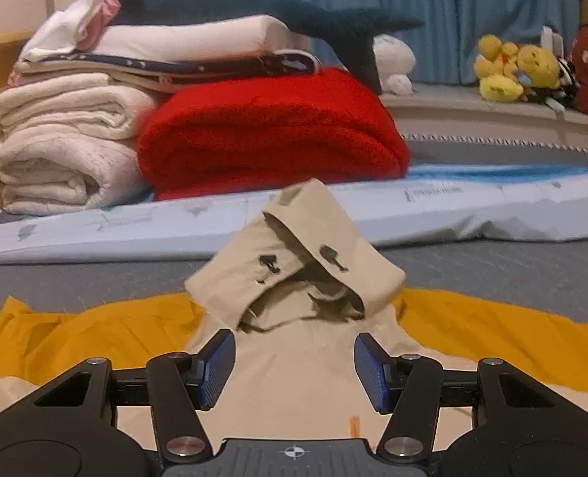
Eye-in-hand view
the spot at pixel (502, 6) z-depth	1.422m
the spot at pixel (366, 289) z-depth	0.401m
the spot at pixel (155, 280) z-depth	0.565m
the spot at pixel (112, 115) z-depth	0.810m
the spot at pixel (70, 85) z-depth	0.792m
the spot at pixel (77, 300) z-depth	0.529m
